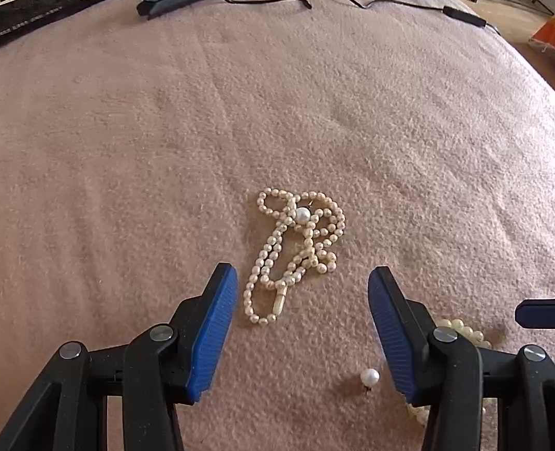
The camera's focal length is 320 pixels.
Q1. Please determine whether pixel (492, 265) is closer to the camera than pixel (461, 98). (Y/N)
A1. Y

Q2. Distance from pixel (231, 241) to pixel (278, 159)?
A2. About 2.2 in

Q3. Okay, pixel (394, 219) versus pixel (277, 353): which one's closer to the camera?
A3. Pixel (277, 353)

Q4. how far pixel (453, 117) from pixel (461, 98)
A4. About 1.3 in

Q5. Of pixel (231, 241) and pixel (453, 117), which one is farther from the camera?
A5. Pixel (453, 117)

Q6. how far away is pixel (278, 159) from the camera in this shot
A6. About 7.0 in

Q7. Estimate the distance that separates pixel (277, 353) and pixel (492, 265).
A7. About 5.3 in

